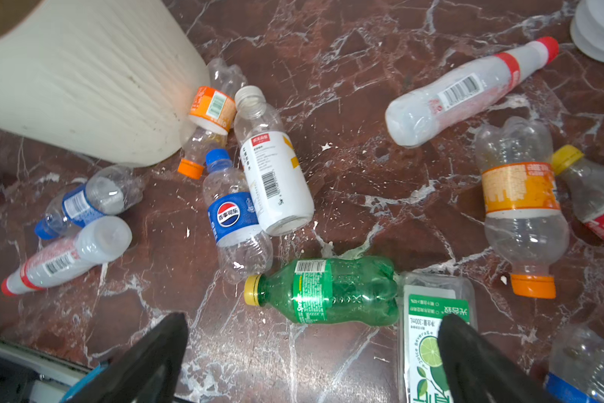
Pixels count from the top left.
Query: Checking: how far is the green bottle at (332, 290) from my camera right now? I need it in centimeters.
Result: Depth: 24.8cm.
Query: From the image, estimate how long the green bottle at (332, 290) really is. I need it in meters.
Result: Approximately 0.161m.
